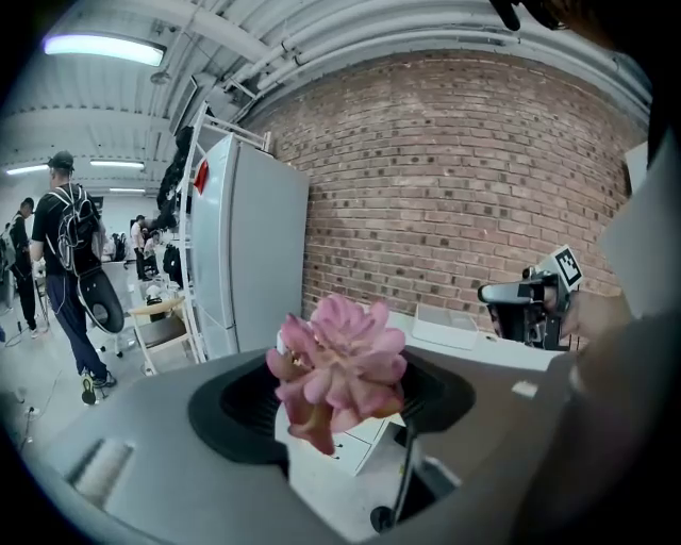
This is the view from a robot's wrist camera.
Question: For the surface at (205, 321) and the surface at (259, 166), how much farther from the camera is the first, in cm?
Answer: 15.2 cm.

Question: Say whether the surface at (384, 187) is located less than 50 cm from the camera that shot this. (yes/no)
Answer: No.

Question: How far into the scene is the surface at (320, 135), counting from the camera, in cm?
Answer: 94.4 cm.

Question: Who's closer to the camera, the surface at (385, 230) or the surface at (298, 160)?
Answer: The surface at (385, 230).

Question: Camera distance of the surface at (268, 323), in cm?
Answer: 86.6 cm.

Question: Can you measure the surface at (259, 166) to the surface at (298, 160), in cm?
Answer: 56.3 cm.

